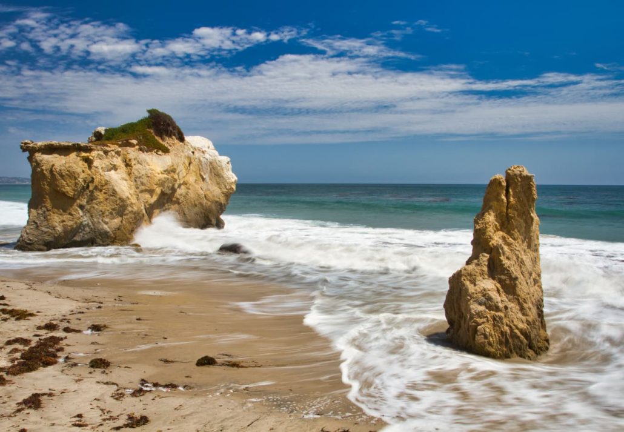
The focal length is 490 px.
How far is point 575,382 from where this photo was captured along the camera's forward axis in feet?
15.2

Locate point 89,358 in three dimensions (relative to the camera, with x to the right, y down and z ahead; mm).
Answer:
(-2248, 1448, 5012)

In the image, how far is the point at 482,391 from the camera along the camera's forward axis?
438 centimetres

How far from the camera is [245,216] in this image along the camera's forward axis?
28.8m

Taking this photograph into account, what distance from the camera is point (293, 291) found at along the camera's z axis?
9508 mm

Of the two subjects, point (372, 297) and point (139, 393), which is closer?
point (139, 393)

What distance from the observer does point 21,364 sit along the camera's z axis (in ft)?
15.3

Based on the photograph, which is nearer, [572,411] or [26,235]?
[572,411]

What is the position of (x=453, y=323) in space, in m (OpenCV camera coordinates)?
(1.66, 1.26, 5.80)

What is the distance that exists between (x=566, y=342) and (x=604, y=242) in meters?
11.9

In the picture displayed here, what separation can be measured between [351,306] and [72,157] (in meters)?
9.87

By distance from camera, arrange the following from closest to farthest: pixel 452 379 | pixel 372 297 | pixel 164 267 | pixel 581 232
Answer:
pixel 452 379
pixel 372 297
pixel 164 267
pixel 581 232

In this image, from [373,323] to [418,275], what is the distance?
426 centimetres

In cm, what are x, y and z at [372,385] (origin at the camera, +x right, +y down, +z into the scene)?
(56, 157, 460)

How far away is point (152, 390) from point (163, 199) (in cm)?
1353

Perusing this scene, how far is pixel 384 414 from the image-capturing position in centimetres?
395

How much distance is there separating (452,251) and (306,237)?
5.04 m

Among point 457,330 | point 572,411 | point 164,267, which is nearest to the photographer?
point 572,411

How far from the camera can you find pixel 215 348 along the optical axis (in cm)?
567

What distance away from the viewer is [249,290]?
31.1 ft

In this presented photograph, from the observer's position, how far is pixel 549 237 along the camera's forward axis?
56.1 feet

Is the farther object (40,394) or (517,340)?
(517,340)

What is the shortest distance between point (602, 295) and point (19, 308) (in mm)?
9312
